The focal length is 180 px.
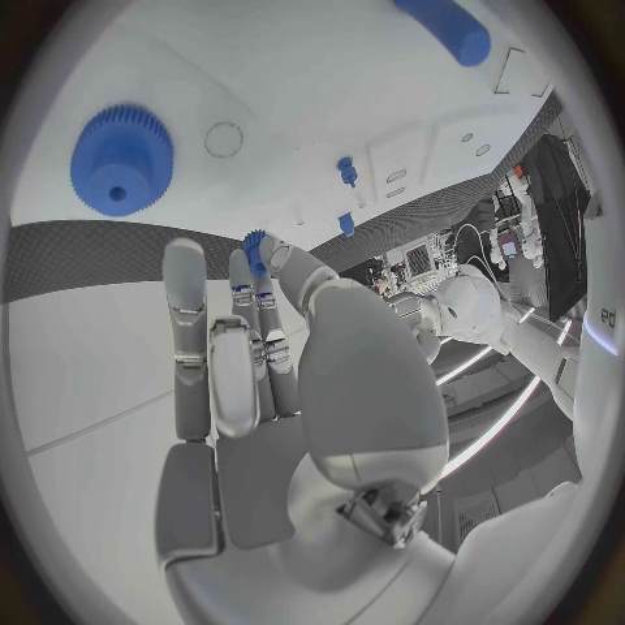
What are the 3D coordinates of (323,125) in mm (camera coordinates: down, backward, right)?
(-104, -95, 11)

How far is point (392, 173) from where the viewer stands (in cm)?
15.8

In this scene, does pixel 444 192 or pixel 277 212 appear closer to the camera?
pixel 277 212

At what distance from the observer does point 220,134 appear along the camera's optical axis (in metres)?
0.077

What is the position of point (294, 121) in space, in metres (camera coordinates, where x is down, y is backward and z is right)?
(-0.098, -0.087, -0.008)

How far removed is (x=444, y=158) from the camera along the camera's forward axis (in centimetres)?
13.4

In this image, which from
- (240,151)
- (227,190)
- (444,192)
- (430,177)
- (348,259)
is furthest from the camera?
(348,259)

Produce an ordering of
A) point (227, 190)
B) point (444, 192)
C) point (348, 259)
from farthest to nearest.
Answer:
point (348, 259) → point (444, 192) → point (227, 190)

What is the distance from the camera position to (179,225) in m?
0.133

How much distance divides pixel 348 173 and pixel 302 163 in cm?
4.1

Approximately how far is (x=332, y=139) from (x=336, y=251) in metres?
0.330

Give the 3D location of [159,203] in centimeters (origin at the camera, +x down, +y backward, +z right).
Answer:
(-6.8, -9.7, -11.5)

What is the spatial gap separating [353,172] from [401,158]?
0.062 metres

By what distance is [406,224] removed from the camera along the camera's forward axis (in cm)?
37.0

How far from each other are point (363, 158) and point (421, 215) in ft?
0.958

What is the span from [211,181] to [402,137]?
0.163 meters

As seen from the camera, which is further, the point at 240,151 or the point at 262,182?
the point at 262,182

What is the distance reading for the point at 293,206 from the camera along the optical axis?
0.183m

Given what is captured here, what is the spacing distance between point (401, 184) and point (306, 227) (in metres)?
0.139

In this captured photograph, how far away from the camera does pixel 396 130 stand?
0.105 m

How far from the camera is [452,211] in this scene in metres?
0.339

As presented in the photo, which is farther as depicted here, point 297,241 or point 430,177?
point 297,241

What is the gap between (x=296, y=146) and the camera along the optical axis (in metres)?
0.107
